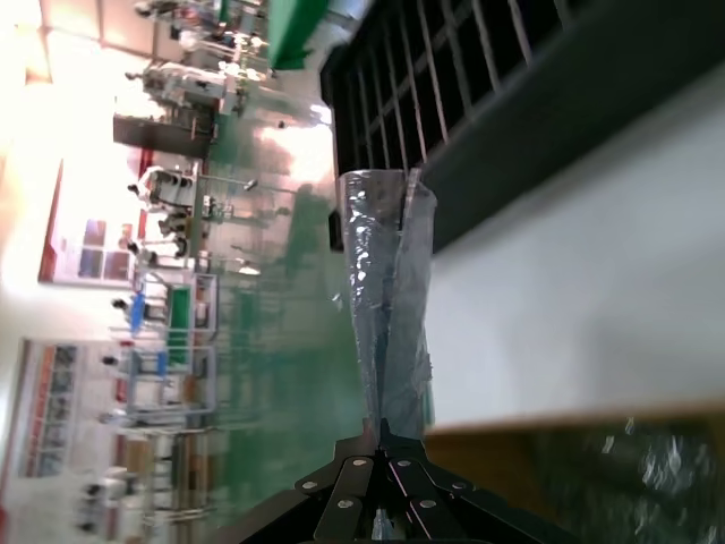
[INFO] camera depth of the point at (214, 439): 593 centimeters
[INFO] camera depth of the point at (170, 213): 477 centimeters
[INFO] camera depth of the point at (112, 260): 651 centimeters
[INFO] camera depth of the point at (64, 100): 671 centimeters
[INFO] camera depth of the point at (73, 231): 642 centimeters
[INFO] camera depth of the point at (318, 315): 334 centimeters
